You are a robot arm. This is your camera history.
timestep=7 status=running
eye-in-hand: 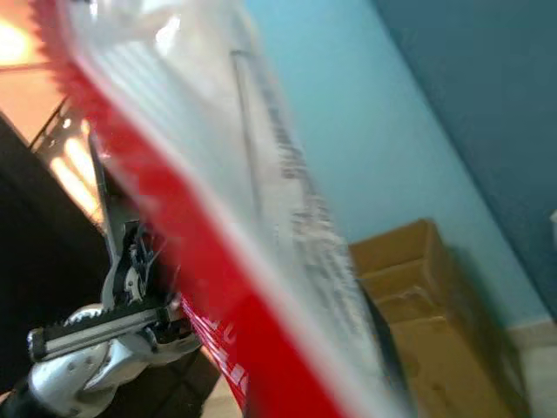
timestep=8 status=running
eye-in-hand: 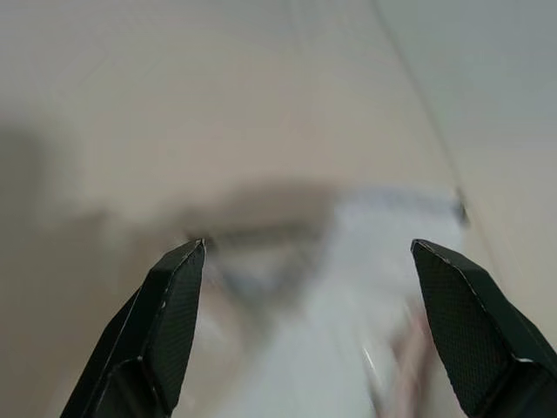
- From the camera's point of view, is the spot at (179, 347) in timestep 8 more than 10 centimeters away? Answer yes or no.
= no
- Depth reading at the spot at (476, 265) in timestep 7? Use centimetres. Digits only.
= 87.5
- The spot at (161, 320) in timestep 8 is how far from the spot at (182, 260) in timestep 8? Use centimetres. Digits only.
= 2.0
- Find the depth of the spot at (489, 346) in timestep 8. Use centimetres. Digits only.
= 7.0
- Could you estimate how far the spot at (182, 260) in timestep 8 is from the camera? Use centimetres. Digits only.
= 8.9
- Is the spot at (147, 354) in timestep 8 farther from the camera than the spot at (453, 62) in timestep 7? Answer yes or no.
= no
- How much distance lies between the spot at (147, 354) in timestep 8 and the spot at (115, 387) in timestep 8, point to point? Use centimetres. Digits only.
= 0.8
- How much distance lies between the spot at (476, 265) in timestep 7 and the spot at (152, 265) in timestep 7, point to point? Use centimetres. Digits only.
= 89.1
